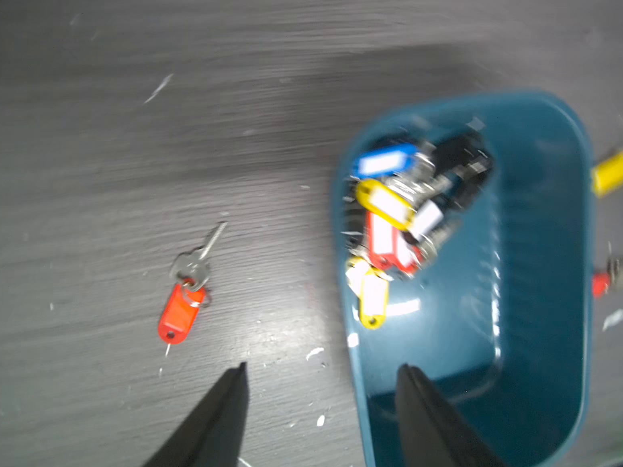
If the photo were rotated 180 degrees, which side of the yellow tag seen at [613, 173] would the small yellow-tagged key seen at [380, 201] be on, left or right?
right
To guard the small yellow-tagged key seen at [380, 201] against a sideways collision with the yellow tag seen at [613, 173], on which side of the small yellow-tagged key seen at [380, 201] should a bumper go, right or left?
right
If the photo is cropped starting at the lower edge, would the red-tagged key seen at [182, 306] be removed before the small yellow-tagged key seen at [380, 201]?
yes
